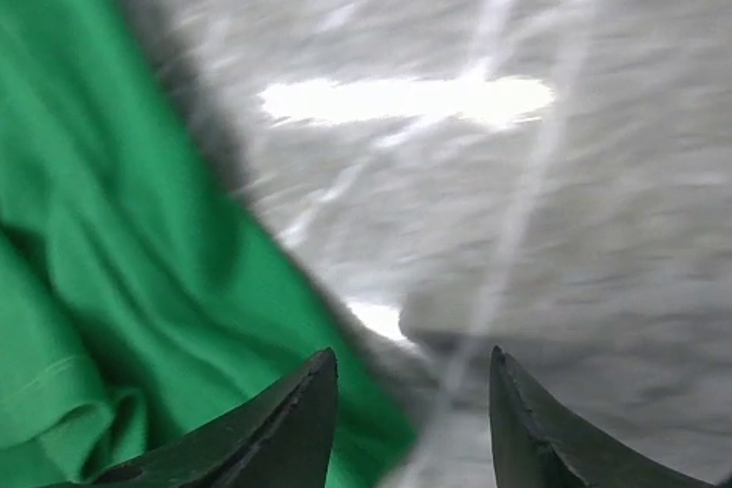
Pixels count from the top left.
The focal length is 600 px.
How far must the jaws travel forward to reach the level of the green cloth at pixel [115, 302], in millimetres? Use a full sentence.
The green cloth at pixel [115, 302] lies ahead of the gripper tips, along the gripper axis, by 35 mm.
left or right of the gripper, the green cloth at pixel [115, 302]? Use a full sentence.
For alignment with the green cloth at pixel [115, 302], the direction of travel is left.
